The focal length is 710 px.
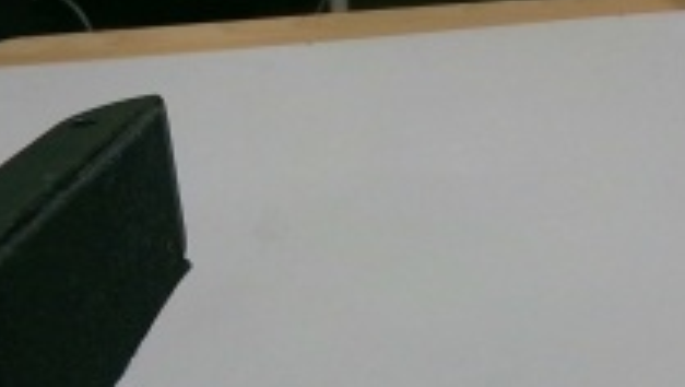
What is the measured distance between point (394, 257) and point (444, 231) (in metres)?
0.02

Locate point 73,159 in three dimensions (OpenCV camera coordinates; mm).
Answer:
(-28, -4, 81)

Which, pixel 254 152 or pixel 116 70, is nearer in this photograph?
pixel 254 152

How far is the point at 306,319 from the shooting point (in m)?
0.22

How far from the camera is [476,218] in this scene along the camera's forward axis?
26.2 centimetres

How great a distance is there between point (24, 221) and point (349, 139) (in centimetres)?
24.9

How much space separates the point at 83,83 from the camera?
0.37 meters

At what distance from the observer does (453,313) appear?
22.1 cm

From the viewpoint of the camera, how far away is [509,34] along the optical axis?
41.3cm

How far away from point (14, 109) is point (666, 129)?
0.30 m

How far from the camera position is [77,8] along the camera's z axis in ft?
5.77

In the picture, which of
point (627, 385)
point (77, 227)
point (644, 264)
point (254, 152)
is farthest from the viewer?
point (254, 152)

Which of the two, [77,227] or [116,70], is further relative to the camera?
[116,70]

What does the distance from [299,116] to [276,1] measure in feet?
5.23

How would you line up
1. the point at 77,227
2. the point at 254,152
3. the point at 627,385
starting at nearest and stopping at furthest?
1. the point at 77,227
2. the point at 627,385
3. the point at 254,152

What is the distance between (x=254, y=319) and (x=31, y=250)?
0.16 metres

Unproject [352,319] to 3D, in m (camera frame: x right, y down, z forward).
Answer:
(0.004, 0.038, 0.222)

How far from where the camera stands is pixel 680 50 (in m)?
0.38

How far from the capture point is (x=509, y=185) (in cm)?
27.9

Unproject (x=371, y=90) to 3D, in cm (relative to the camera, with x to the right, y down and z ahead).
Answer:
(1.6, -5.2, 35.7)

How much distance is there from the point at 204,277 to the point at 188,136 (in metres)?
0.10

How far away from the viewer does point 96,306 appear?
80mm
